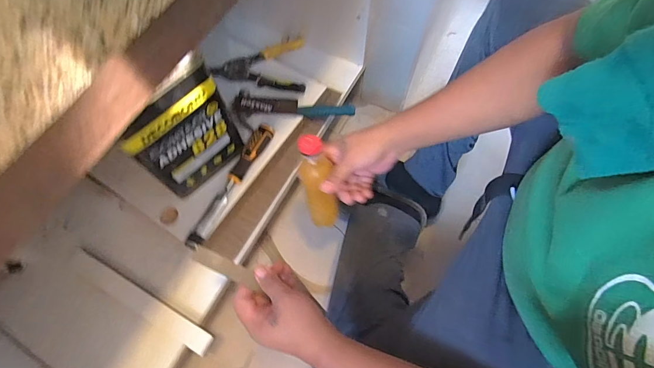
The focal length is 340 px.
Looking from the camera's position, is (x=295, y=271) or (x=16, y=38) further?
(x=295, y=271)

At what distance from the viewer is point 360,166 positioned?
49.0cm

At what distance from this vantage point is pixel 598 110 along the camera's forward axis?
209mm

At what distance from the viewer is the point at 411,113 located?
460 mm

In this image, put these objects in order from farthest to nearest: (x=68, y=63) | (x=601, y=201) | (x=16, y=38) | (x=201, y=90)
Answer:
1. (x=201, y=90)
2. (x=601, y=201)
3. (x=68, y=63)
4. (x=16, y=38)

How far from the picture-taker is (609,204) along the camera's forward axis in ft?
0.803

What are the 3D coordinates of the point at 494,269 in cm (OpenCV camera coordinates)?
(21.4, 10.9, 43.7)

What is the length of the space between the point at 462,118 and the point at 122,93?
0.372m

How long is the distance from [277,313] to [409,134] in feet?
0.924

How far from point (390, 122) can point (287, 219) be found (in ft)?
1.359

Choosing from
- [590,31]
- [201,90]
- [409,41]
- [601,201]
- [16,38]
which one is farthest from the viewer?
[409,41]

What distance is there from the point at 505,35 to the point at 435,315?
1.529 feet

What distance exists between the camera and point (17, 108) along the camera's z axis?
174 millimetres

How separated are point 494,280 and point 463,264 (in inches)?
1.56

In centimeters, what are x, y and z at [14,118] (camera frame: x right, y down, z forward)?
(-16.3, -3.4, 17.5)

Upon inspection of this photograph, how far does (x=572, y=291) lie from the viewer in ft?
0.923

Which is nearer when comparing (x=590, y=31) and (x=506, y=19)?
(x=590, y=31)

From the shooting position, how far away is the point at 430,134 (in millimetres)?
457

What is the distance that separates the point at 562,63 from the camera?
0.368m

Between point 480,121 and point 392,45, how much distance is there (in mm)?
387

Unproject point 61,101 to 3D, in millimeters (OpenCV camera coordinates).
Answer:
(-152, -47, 192)

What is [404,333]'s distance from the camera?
0.455 meters

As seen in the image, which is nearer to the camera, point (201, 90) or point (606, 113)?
point (606, 113)
